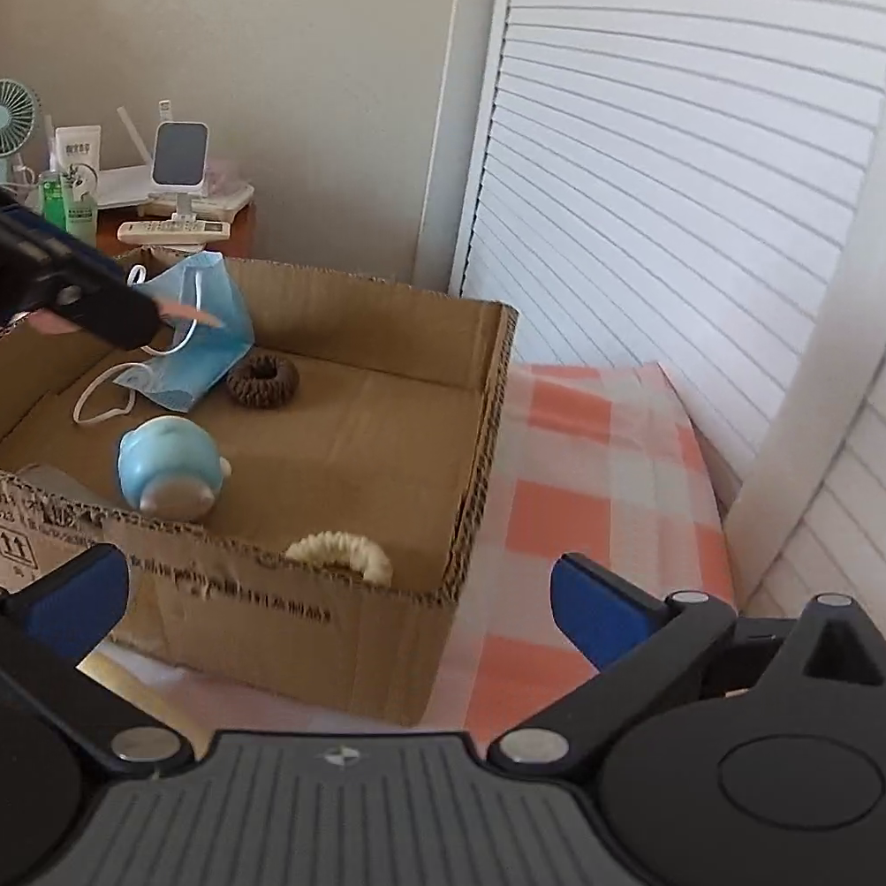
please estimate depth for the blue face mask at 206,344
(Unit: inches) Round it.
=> Around 15 in
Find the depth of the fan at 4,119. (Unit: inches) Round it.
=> Around 28 in
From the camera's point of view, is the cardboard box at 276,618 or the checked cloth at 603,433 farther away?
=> The checked cloth
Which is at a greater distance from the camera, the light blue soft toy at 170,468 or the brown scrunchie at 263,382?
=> The brown scrunchie
